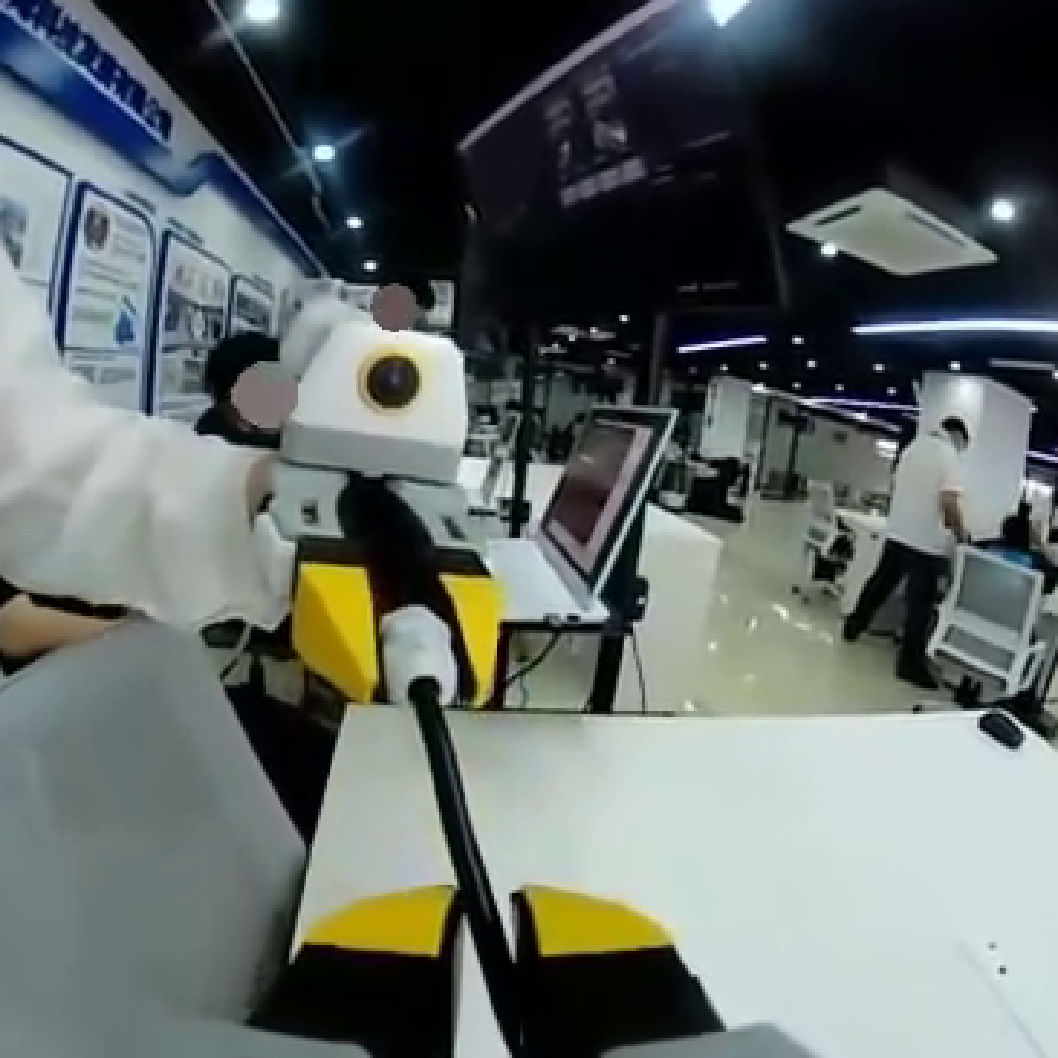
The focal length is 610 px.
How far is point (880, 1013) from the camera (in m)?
0.327
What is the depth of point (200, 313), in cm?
254.0
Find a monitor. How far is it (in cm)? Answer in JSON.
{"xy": [602, 492], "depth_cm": 75.7}
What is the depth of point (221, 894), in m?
0.361
